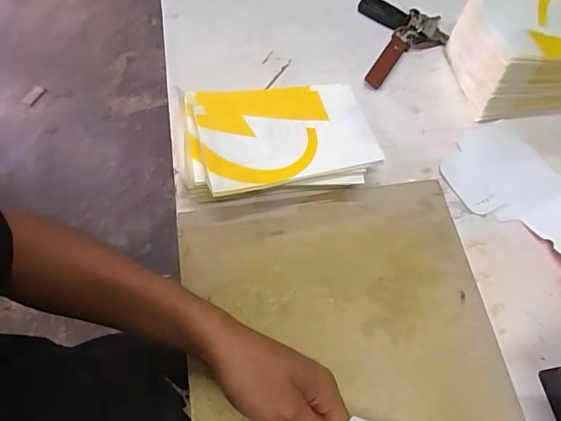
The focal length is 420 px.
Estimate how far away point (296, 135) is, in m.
0.424
